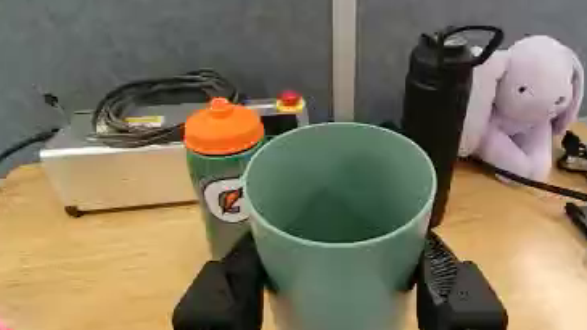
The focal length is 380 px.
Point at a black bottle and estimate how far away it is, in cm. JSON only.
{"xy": [436, 119], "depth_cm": 42.2}
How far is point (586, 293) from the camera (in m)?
0.43
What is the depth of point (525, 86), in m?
0.53
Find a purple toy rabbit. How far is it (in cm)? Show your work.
Location: (529, 97)
Endpoints: (503, 166), (543, 36)
Apparent span = sqrt((543 - 503)^2 + (166 - 36)^2) = 136 px
Physical span: about 19.5 cm
Depth = focal length * physical span / apparent span = 380 * 19.5 / 136 = 54.5 cm
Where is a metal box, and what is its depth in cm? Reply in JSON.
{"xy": [137, 166], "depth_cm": 49.6}
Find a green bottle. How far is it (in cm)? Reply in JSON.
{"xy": [227, 185], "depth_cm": 33.9}
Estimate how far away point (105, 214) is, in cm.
53.0
